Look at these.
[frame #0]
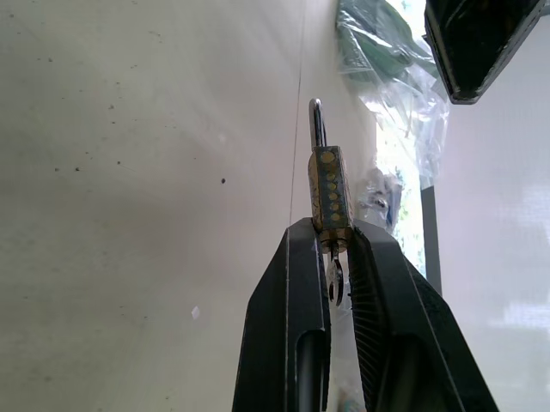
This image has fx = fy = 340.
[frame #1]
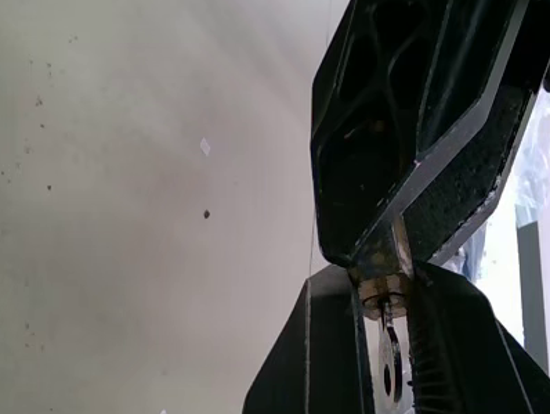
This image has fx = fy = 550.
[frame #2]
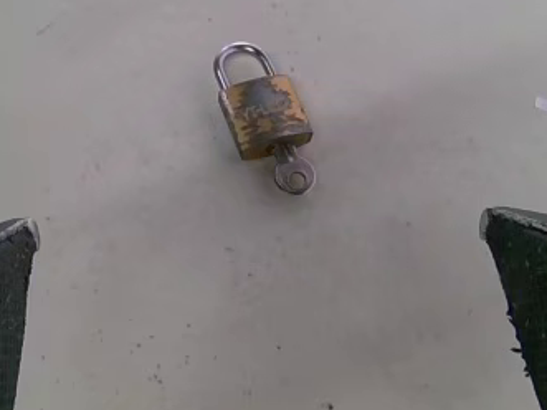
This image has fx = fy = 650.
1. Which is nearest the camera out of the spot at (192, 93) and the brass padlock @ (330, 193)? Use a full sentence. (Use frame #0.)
Looking at the spot at (192, 93) and the brass padlock @ (330, 193), what sits nearer the lens is the brass padlock @ (330, 193).
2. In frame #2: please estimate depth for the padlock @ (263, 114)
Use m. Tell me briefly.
Measured from the camera, the padlock @ (263, 114) is 0.203 metres away.
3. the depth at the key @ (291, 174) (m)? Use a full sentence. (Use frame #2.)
Seen from the camera, the key @ (291, 174) lies at a depth of 0.202 metres.
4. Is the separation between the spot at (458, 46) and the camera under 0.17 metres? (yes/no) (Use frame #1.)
Yes.
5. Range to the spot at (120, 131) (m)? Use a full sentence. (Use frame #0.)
The range from the camera to the spot at (120, 131) is 0.131 metres.
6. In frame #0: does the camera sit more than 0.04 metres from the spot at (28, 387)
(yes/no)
Yes.
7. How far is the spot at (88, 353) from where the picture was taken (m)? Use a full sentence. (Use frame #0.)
The spot at (88, 353) lies at roughly 0.110 metres from the camera.
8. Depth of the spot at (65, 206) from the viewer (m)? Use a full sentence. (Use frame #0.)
Looking through the camera, the spot at (65, 206) is about 0.109 metres away.
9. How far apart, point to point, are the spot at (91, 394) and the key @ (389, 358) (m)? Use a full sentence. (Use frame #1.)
In the real scene, the spot at (91, 394) and the key @ (389, 358) are separated by 0.089 metres, point to point.
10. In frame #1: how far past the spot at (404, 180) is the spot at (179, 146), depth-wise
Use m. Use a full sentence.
The extra depth of the spot at (179, 146) over the spot at (404, 180) is 0.118 metres.
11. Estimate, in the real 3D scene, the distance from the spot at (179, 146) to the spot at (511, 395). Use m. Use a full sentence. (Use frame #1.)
The distance of the spot at (179, 146) from the spot at (511, 395) is about 0.151 metres.
